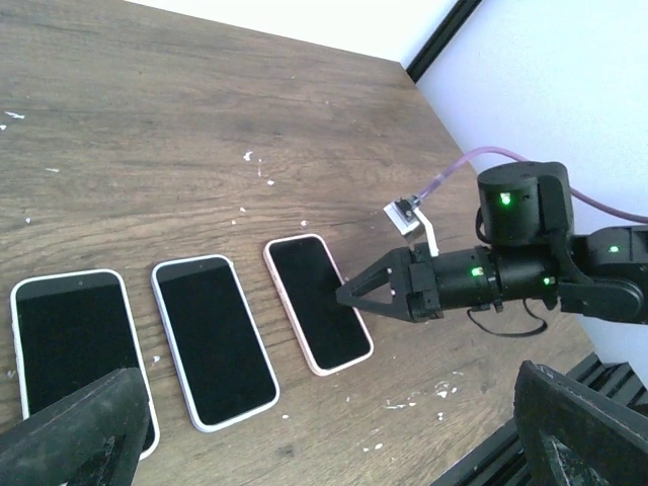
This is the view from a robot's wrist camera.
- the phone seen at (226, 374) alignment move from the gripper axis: Left by 8.6 cm, down by 16.5 cm
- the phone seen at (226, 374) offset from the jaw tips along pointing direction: 18.4 cm
